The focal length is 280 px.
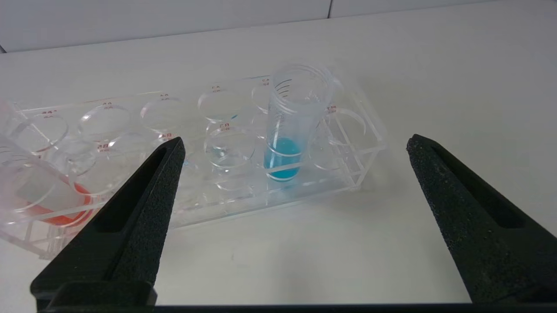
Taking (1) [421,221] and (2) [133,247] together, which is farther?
(1) [421,221]

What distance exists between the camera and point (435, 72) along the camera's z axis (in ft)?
1.166

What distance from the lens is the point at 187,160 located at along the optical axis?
0.833ft

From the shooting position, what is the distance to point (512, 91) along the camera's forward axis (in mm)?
345

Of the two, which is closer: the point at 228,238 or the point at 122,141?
the point at 228,238

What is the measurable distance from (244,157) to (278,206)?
0.182 feet

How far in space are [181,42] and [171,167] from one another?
11.89 inches

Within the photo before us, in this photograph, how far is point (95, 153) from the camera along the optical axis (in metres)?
0.256

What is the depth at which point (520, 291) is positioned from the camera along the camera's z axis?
0.206 ft

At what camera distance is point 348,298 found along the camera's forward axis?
203 mm

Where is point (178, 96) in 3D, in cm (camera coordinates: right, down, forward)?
(-10.5, -6.2, 30.2)

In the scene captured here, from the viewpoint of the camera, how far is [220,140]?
27.1 centimetres

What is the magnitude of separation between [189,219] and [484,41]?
1.529 ft

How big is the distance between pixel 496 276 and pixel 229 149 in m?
0.222

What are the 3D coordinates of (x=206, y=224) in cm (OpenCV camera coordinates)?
(-5.7, 5.7, 23.0)

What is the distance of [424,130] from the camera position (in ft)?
0.980

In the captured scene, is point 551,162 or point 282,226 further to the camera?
point 551,162
